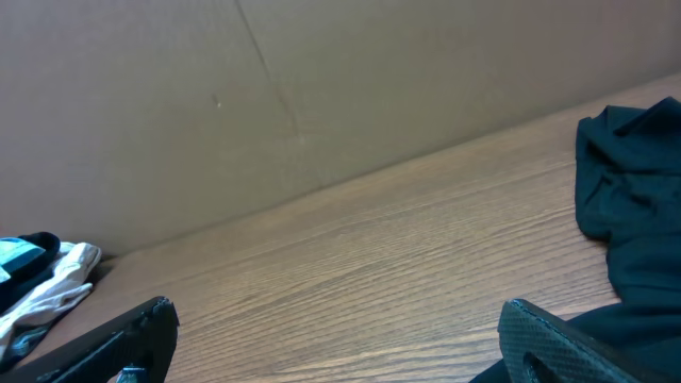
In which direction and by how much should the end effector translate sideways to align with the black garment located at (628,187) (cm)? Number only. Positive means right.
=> 28.1
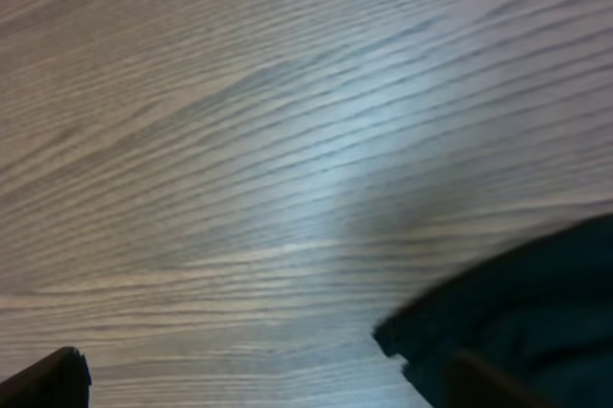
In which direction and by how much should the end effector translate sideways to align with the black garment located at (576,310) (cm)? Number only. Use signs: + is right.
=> 17.7
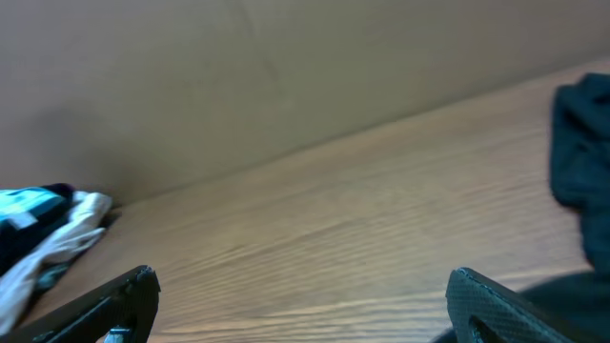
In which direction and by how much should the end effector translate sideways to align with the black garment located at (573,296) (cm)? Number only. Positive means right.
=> 19.2
